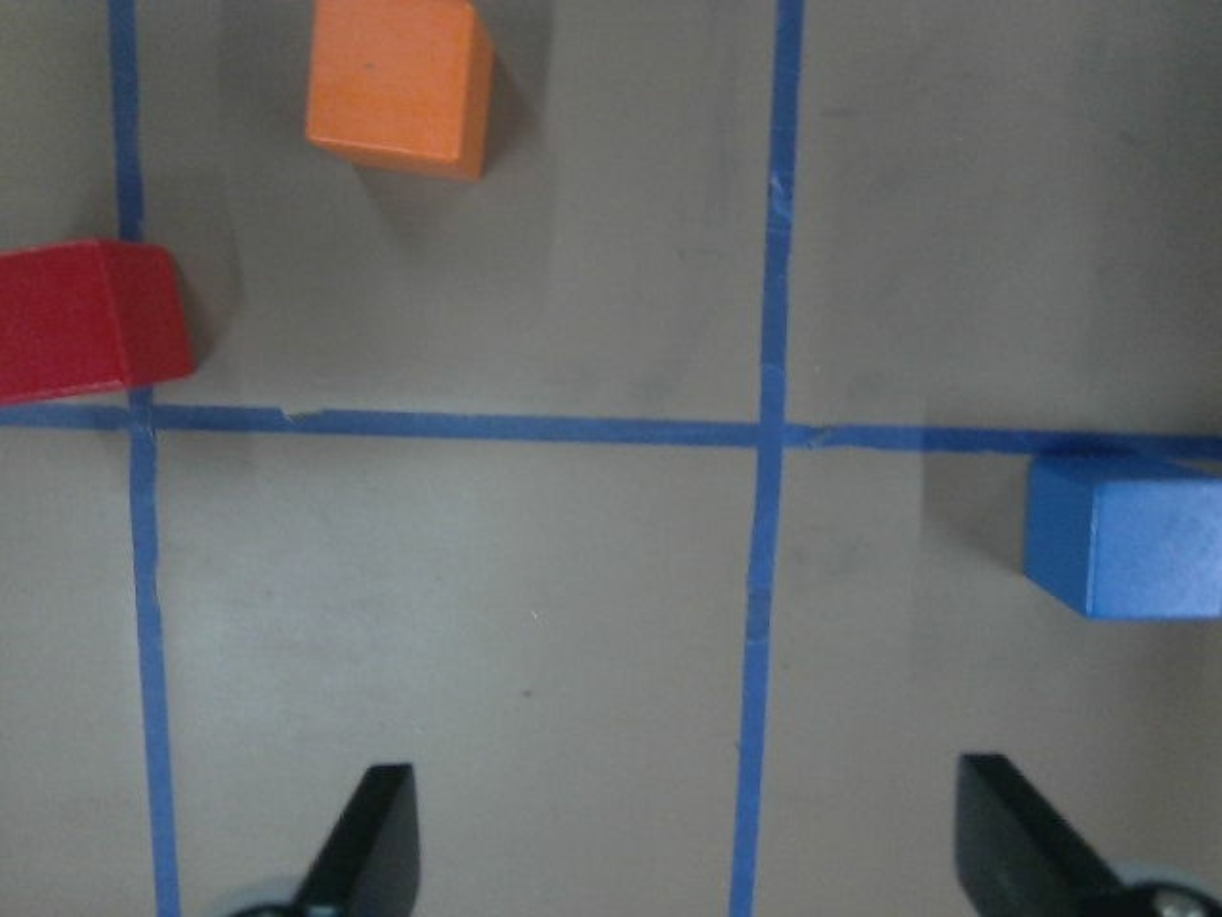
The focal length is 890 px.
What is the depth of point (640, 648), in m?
0.363
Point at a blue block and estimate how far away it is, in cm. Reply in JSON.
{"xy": [1121, 526], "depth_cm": 30.3}
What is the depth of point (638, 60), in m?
0.324
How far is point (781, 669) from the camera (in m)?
0.364
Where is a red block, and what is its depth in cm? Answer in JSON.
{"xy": [90, 310], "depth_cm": 28.9}
